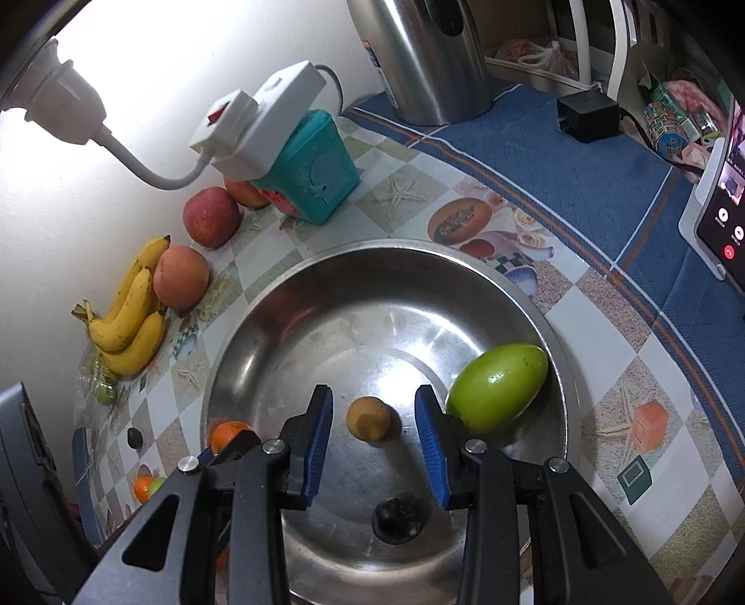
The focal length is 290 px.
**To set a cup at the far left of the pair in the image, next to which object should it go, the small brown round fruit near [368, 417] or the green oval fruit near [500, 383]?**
the small brown round fruit

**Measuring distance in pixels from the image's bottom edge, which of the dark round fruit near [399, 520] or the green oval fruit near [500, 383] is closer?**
the dark round fruit

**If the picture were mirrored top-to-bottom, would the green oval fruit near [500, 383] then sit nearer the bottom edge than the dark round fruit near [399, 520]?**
yes

